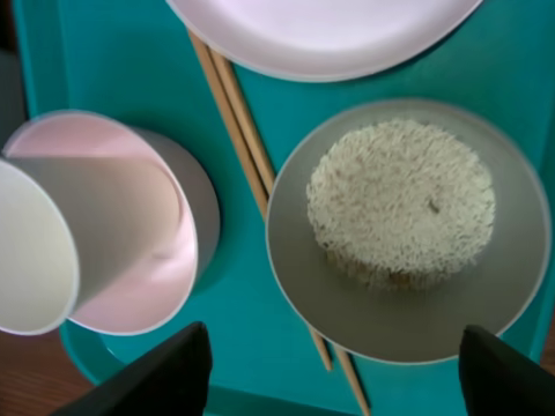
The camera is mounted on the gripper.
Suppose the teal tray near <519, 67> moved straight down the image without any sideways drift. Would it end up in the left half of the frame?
no
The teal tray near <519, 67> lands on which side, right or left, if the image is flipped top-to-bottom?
right
